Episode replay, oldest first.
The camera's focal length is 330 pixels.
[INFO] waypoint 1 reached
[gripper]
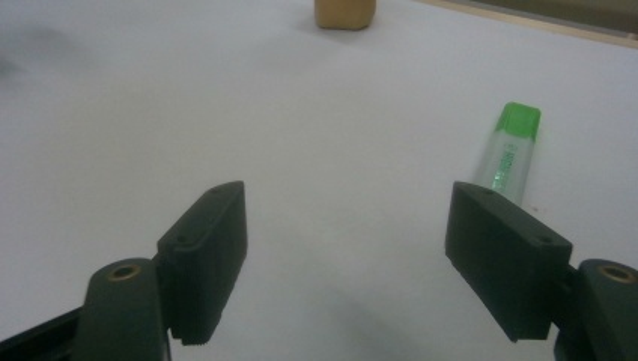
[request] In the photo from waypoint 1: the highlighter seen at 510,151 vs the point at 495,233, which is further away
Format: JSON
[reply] {"value": "highlighter seen at 510,151"}
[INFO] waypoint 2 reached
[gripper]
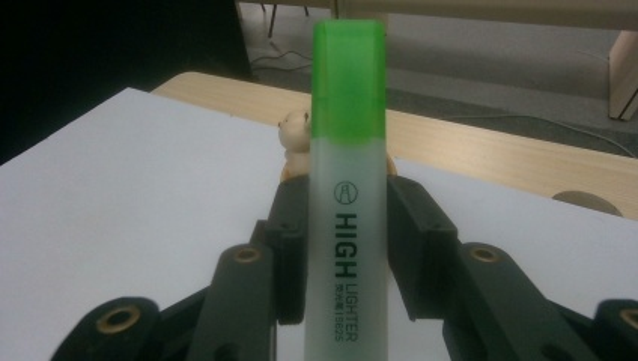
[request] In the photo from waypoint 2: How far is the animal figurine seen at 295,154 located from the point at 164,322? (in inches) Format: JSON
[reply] {"value_in": 5.4}
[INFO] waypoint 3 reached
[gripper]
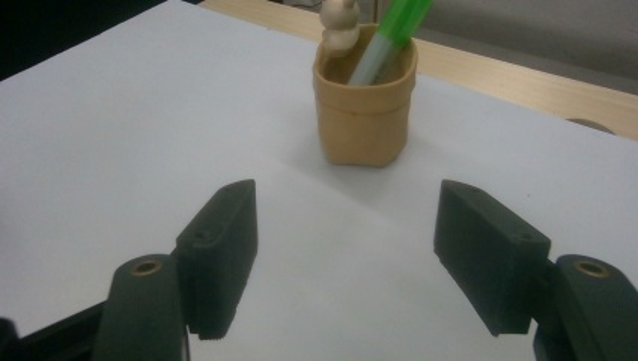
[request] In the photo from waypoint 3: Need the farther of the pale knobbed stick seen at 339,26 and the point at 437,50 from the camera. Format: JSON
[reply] {"value": "point at 437,50"}
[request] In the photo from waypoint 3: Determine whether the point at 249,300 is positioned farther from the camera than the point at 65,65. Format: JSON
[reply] {"value": false}
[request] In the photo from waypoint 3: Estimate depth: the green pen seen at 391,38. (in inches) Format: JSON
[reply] {"value_in": 8.1}
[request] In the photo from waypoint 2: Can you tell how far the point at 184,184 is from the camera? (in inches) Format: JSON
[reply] {"value_in": 12.1}
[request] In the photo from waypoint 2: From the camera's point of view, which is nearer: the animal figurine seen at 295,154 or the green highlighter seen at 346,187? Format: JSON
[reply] {"value": "green highlighter"}
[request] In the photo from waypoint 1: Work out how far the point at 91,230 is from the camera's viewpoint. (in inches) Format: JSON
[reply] {"value_in": 6.9}
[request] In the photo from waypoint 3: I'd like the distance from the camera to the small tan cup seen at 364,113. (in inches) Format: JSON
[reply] {"value_in": 8.0}
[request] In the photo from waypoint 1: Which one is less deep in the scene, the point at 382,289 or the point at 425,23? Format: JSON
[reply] {"value": "point at 382,289"}
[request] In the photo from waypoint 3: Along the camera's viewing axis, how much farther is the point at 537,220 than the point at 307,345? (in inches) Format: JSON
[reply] {"value_in": 1.4}
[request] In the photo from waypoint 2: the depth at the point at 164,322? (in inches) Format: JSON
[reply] {"value_in": 2.4}
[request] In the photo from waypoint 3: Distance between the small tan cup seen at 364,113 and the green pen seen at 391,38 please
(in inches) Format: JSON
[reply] {"value_in": 2.0}
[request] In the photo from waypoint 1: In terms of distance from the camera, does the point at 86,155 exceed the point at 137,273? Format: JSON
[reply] {"value": true}
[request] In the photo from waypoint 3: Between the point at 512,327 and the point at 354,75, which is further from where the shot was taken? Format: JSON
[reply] {"value": "point at 354,75"}
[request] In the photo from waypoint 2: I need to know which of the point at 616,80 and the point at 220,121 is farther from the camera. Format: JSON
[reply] {"value": "point at 616,80"}
